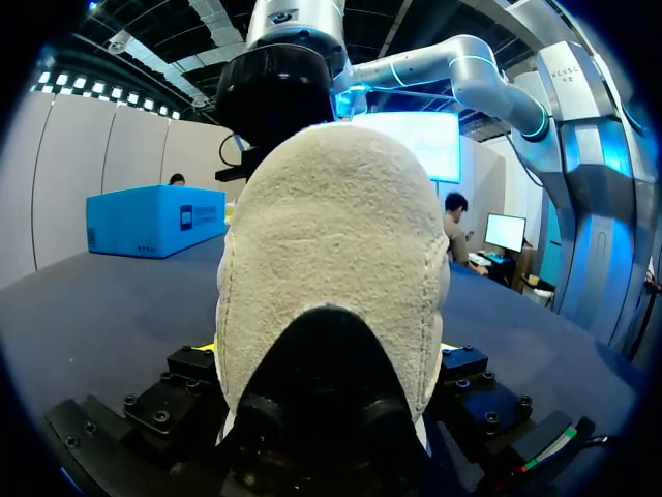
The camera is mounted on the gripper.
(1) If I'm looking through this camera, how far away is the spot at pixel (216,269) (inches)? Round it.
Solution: around 12 inches
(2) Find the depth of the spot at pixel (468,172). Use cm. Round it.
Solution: around 199 centimetres
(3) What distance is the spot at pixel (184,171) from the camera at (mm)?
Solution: around 2020 millimetres
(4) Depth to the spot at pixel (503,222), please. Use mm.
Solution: around 1891 millimetres
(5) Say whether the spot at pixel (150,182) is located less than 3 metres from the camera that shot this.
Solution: yep
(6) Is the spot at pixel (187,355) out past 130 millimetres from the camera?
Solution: nope
